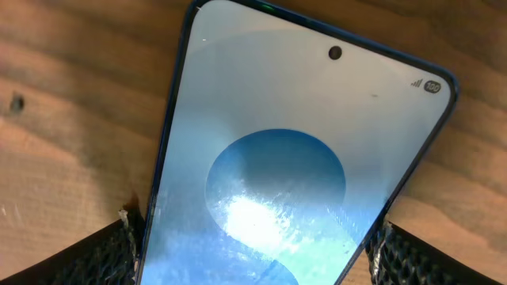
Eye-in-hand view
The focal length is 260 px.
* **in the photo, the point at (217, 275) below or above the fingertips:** below
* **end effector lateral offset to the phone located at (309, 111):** right by 17 mm
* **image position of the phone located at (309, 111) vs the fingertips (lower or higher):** higher
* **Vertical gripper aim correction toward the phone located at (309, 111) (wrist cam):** up
